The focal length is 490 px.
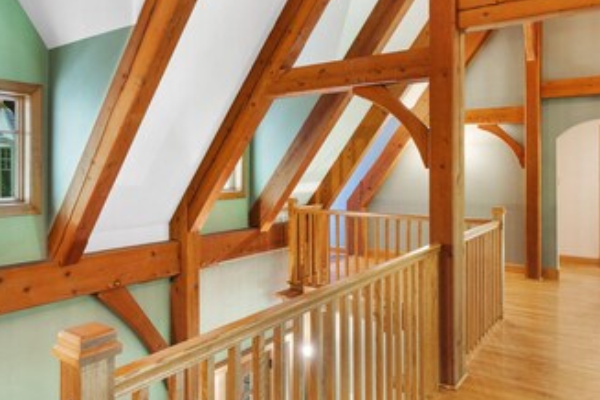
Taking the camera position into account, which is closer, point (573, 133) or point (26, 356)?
point (26, 356)

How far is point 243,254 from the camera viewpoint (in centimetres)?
538

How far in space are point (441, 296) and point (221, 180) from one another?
6.46ft

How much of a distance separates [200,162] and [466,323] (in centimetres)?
236

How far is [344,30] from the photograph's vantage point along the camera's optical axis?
461cm

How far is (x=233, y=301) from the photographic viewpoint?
548 centimetres

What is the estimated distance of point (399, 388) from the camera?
2.69 metres

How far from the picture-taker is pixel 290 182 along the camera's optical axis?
528 cm

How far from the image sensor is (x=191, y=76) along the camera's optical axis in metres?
3.32

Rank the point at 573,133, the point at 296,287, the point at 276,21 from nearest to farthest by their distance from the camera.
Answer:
1. the point at 276,21
2. the point at 296,287
3. the point at 573,133

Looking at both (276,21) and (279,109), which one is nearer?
(276,21)

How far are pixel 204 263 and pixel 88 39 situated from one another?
255 centimetres

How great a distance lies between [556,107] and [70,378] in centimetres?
649

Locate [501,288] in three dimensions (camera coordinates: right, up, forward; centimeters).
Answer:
(173, -76, 457)

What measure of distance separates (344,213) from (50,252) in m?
3.16

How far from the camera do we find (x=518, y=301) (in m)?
5.30

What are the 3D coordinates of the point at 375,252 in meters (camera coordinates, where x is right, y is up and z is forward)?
(0.87, -0.61, 6.14)

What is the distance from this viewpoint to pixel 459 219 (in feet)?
10.4

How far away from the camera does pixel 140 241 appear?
4.12 meters

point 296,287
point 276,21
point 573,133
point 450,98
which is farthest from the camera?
point 573,133

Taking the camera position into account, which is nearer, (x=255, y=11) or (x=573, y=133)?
(x=255, y=11)

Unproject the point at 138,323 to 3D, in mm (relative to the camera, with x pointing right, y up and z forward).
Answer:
(-1377, -1032, 4140)

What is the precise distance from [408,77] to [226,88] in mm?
1389
